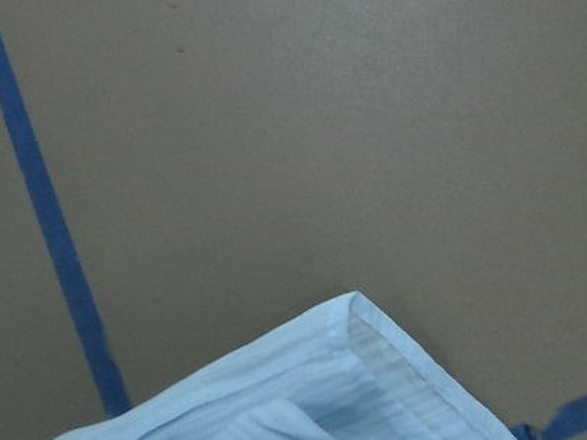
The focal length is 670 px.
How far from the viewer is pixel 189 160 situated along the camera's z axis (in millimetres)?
259

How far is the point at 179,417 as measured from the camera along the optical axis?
0.229 m

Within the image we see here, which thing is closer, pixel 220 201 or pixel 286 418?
pixel 286 418

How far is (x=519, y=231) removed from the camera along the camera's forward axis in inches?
9.52

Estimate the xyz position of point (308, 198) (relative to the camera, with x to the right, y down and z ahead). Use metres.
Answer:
(0.006, -0.008, 0.252)

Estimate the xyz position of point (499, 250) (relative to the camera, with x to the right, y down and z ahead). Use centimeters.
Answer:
(7.2, 1.1, 24.1)

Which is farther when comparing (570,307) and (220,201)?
(220,201)

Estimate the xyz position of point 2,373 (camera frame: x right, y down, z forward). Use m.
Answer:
(-0.108, 0.057, 0.245)

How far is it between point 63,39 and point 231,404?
0.542ft

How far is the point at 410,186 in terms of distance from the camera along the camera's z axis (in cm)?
24.9

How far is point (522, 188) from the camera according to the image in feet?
0.807

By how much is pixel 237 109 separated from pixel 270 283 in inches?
2.77

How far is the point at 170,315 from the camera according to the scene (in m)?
0.245

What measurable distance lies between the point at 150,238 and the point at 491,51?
0.149m

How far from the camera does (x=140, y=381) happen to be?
0.240 metres

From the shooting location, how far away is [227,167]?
25.7 cm

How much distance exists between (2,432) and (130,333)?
5.8 cm

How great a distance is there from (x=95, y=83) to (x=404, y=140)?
127 mm

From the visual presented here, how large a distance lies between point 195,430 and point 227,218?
3.00 inches

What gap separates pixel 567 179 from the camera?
0.806ft
